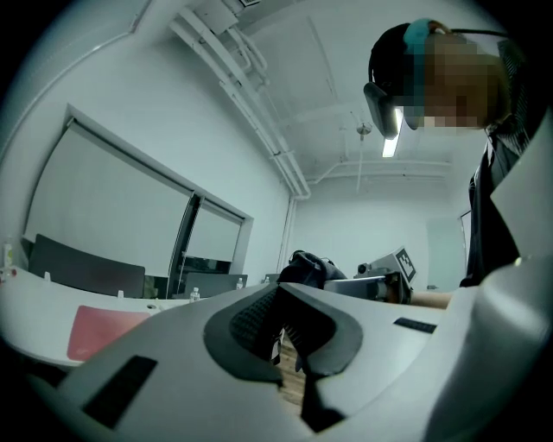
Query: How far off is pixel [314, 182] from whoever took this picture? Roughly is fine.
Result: Close to 265 cm.
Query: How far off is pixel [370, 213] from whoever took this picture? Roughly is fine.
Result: Close to 229 cm.
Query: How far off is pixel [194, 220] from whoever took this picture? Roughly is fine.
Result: Close to 119 cm.
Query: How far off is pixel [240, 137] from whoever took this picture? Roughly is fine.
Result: Close to 146 cm.
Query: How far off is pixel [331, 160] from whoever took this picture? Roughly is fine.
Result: Close to 250 cm.
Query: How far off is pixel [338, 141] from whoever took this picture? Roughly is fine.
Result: Close to 202 cm.
